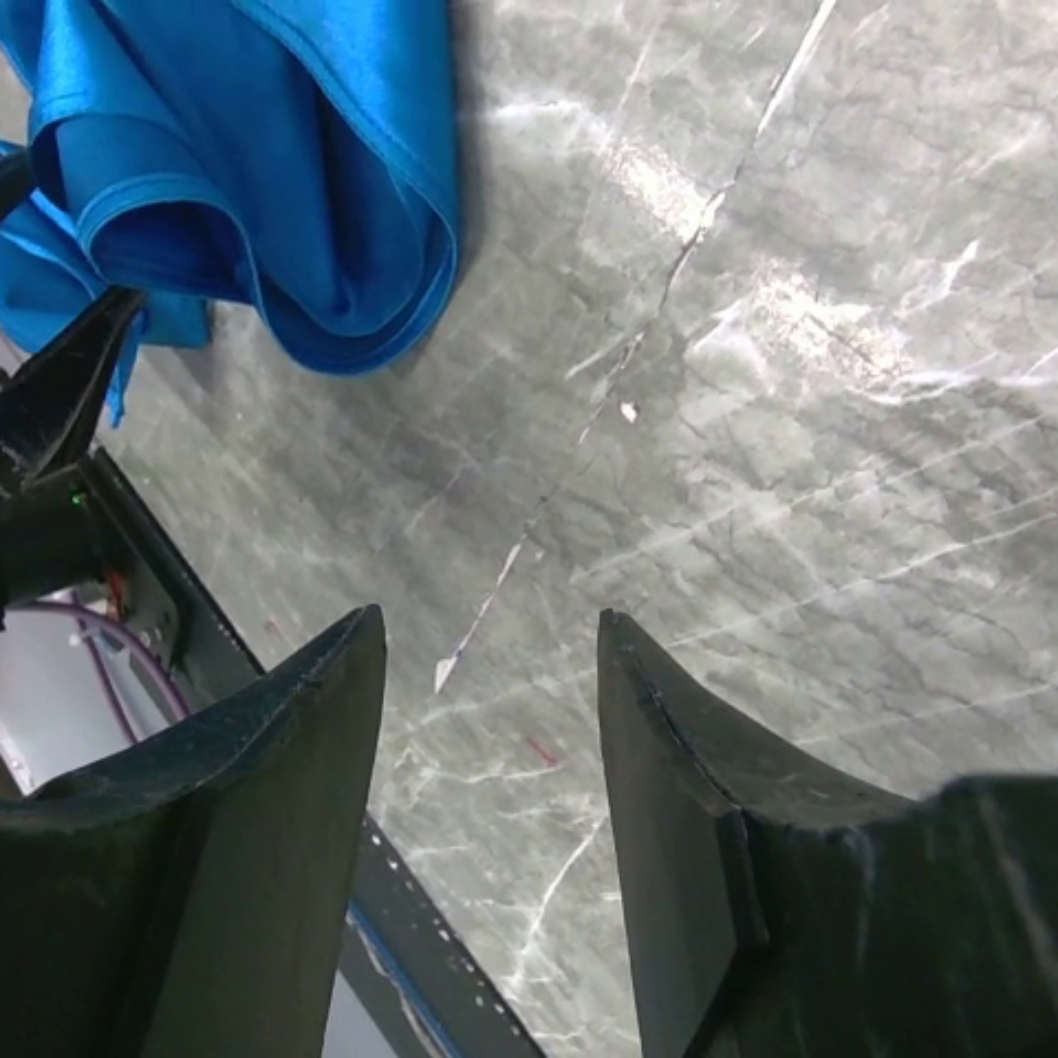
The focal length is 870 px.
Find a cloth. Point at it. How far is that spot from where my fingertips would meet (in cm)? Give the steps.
Where the fingertips would meet: at (485, 632), depth ~ 14.9 cm
Cloth: at (252, 153), depth ~ 25.6 cm
Ahead = object depth - fingertip depth = 25.6 - 14.9 = 10.7 cm
Right of the fingertips ~ -7.3 cm
Down from the fingertips ~ -12.9 cm
Straight-line distance = sqrt(ahead**2 + right**2 + down**2) = sqrt(10.7**2 + (-7.3)**2 + (-12.9)**2) = 18.3 cm
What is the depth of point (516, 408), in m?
0.265
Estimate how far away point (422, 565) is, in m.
0.320
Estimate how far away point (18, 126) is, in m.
0.451
